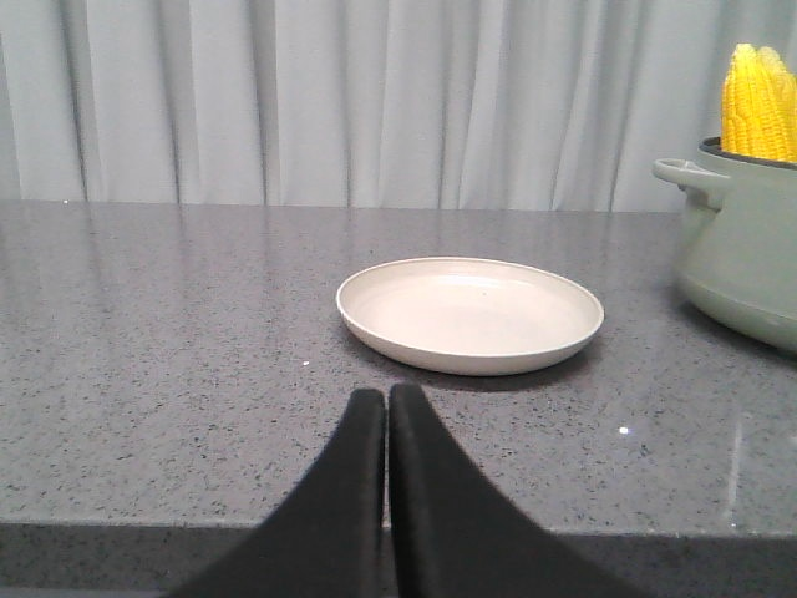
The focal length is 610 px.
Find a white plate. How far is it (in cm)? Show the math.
Position in the image: (468, 317)
Endpoints: (339, 309), (601, 323)
Size in pixels = sqrt((601 - 339)^2 + (323 - 309)^2) = 262 px
Real size ≈ 18.7 cm
Distance from the camera = focal length * real size / size in pixels = 610 * 18.7 / 262 = 43.5 cm
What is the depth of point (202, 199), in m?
0.884
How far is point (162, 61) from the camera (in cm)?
82.9
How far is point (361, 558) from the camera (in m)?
0.065
